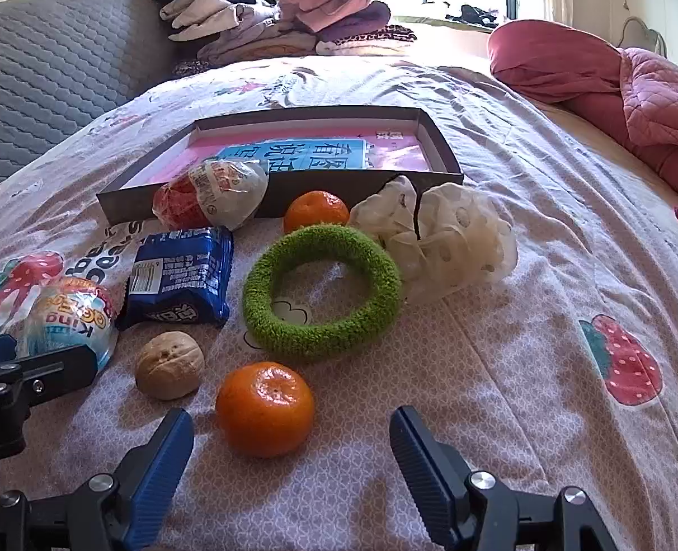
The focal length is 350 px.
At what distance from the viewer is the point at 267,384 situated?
12.2cm

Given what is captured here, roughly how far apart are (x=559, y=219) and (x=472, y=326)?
0.542 ft

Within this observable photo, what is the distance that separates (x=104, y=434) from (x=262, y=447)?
80mm

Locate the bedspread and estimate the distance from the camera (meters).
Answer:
[549,278], 0.187 meters

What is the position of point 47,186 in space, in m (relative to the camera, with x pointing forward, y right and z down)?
(0.377, -0.437, -0.160)

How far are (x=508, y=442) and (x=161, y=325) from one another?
0.614 ft

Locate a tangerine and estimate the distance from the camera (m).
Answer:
(266, 407), 0.115 m

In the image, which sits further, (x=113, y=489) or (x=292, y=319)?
(x=292, y=319)

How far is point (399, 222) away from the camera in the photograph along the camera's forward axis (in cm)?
17.6

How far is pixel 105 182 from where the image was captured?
0.344 metres

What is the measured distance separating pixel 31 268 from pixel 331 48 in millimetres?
1259

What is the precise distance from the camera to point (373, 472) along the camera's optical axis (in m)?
0.116

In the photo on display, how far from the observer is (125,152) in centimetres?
39.3

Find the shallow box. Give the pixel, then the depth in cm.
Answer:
(442, 155), 29.2 cm

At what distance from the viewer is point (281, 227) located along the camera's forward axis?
0.229 metres

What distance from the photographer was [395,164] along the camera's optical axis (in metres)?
0.311

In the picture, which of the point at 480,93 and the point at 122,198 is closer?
the point at 122,198

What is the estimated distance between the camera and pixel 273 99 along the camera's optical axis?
54.3cm

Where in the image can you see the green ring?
(325, 283)

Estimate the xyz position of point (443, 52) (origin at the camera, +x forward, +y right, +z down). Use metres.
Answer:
(1.236, 0.489, -0.992)

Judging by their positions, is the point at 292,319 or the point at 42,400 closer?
the point at 42,400
